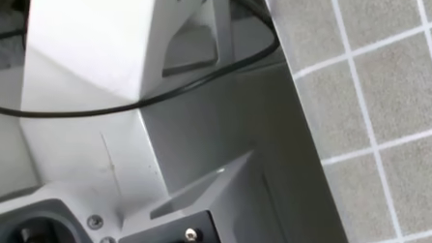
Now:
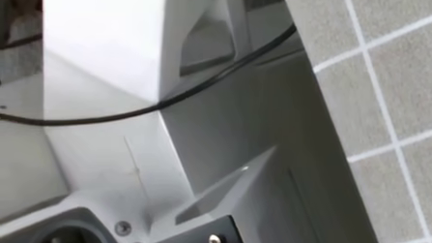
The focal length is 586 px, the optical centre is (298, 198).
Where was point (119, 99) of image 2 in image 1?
[98, 96]
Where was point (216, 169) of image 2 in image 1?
[191, 171]
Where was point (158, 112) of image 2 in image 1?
[138, 111]
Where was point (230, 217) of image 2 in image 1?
[208, 212]
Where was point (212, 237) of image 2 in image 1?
[188, 231]
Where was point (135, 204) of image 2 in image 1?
[108, 200]
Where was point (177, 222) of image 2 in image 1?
[152, 217]
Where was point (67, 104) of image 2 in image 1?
[45, 96]
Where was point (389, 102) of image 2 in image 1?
[370, 107]
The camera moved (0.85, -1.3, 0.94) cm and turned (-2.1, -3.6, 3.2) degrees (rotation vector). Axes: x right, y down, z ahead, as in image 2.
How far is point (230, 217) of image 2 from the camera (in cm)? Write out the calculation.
Same point in image 1: (208, 212)
Lens distortion: small
Without the rotation = (208, 212) rotated by (2.1, 3.6, -3.2) degrees = (246, 194)
Parallax in y = 194 - 217 = -23 px
Pixels from centre = 194 - 198 = -4 px
Depth = (focal length × move down - pixels from centre × move ahead) / parallax = (586 × (-1.3) - (-4) × 0.94) / (-23) = (-761.8 - (-3.76)) / (-23) = -758.04 / (-23) = 33.0 cm
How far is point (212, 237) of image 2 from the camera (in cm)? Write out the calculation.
Same point in image 1: (188, 231)
Lens distortion: small
Without the rotation = (188, 231) rotated by (2.1, 3.6, -3.2) degrees = (227, 214)
Parallax in y = 214 - 237 = -23 px
Pixels from centre = 214 - 198 = 16 px
Depth = (focal length × move down - pixels from centre × move ahead) / parallax = (586 × (-1.3) - 16 × 0.94) / (-23) = (-761.8 - 15.04) / (-23) = -776.84 / (-23) = 33.8 cm
